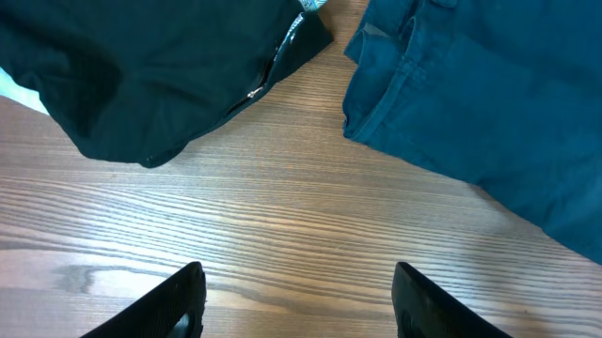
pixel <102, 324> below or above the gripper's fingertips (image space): below
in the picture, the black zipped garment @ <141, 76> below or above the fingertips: above
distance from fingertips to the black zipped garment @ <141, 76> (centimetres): 24.8
